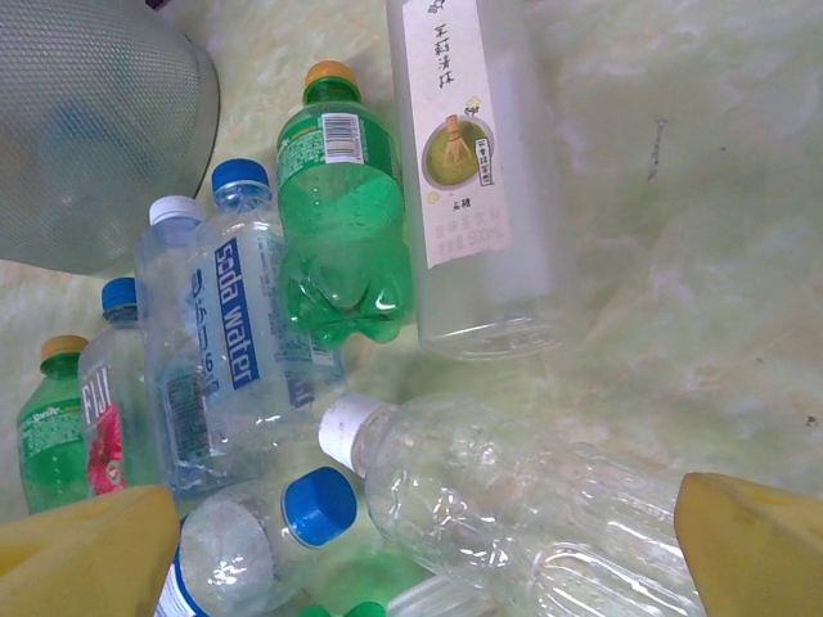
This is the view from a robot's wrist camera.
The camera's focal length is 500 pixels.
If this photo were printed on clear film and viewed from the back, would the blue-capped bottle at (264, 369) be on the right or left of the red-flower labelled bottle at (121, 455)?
Left.
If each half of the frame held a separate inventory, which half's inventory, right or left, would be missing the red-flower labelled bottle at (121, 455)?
Right.
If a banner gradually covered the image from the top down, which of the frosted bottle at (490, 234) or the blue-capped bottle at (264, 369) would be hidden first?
The frosted bottle.
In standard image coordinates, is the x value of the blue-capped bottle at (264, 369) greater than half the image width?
No.
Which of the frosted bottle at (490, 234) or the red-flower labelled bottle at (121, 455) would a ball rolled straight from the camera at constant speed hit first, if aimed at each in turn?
The frosted bottle.
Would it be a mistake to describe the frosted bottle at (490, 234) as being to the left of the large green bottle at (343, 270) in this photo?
Yes.
